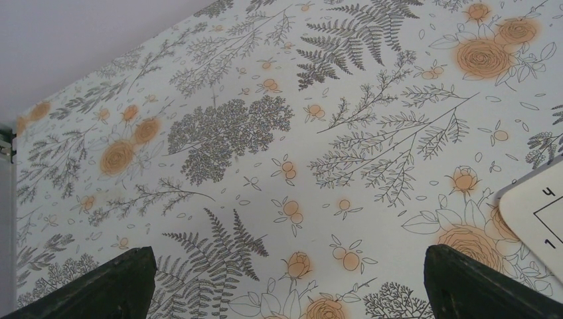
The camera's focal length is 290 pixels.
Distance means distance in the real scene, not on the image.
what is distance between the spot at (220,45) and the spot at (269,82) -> 8.8 cm
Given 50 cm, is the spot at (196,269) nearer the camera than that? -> Yes
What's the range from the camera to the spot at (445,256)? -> 8.2 cm
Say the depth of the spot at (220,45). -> 33.4 cm
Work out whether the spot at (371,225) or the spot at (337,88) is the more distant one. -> The spot at (337,88)
